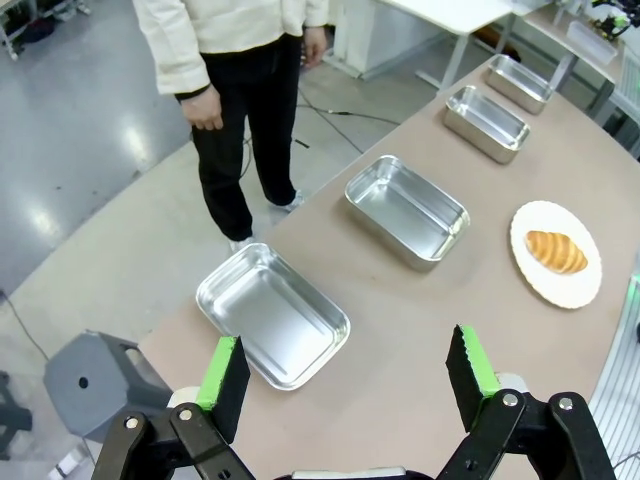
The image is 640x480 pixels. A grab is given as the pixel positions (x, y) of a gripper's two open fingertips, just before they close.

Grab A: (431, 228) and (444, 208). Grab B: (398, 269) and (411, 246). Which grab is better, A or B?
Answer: B

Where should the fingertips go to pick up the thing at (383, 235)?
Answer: [[382, 259], [396, 231]]

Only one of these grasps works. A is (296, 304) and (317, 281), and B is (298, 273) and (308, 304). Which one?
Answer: A

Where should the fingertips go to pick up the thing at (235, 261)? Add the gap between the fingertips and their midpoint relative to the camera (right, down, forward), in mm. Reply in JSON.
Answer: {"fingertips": [[196, 329], [240, 324]], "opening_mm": 59, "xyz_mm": [-135, 108, 459]}

